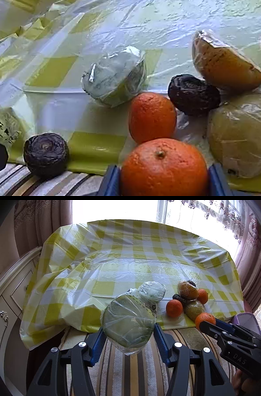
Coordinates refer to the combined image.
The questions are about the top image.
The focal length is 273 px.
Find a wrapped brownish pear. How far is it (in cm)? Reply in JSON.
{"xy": [228, 63], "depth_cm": 17.3}
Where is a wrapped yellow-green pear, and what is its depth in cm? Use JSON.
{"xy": [248, 135], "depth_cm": 15.9}
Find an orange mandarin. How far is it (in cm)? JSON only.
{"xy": [163, 178], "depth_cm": 10.7}
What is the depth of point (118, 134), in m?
0.22
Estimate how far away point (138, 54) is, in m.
0.23
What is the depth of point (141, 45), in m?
0.30
